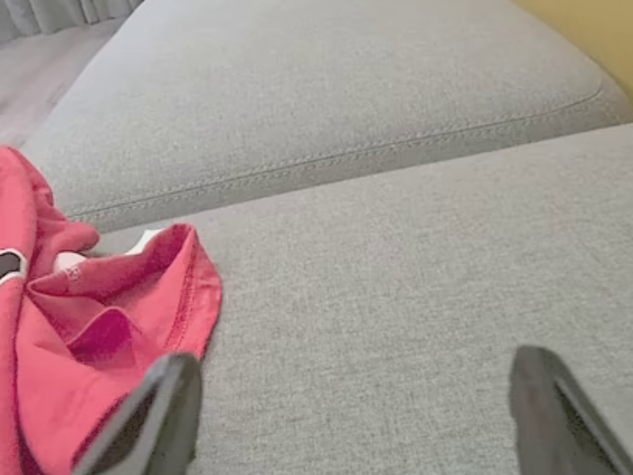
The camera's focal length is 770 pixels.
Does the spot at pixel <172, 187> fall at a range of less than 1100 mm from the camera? yes
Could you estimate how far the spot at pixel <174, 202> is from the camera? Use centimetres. 59.0 cm
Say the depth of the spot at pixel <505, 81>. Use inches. 24.1 in
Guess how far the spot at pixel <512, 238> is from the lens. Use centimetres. 32.1 cm
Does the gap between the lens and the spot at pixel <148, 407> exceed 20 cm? no
